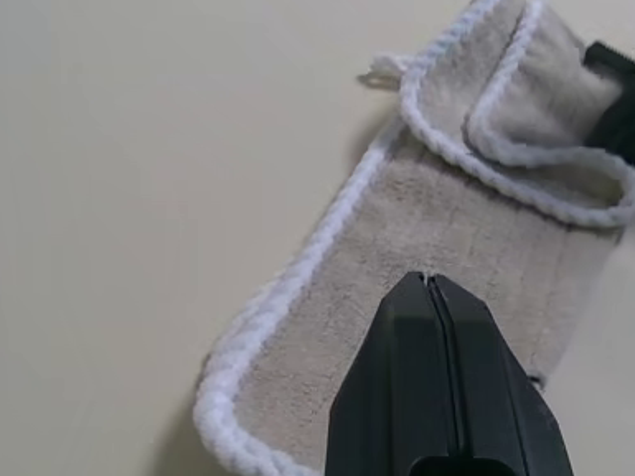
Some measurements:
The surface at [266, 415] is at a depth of 22.3 cm.
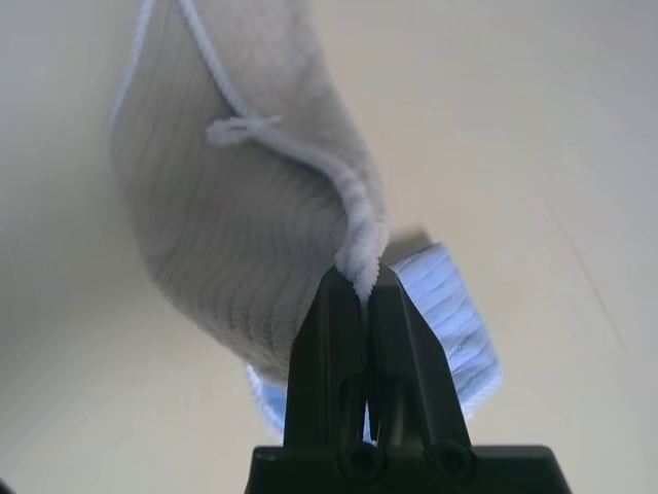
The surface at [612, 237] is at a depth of 39.5 cm.
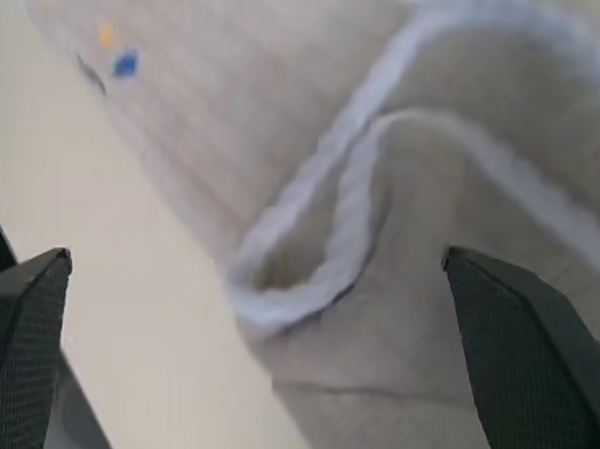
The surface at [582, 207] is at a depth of 19.1 cm.
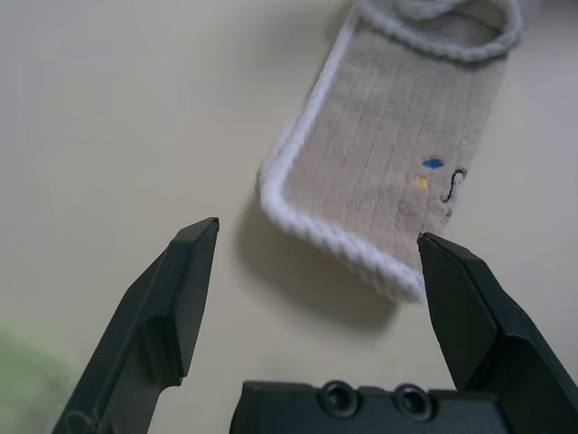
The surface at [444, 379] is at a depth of 18.4 cm.
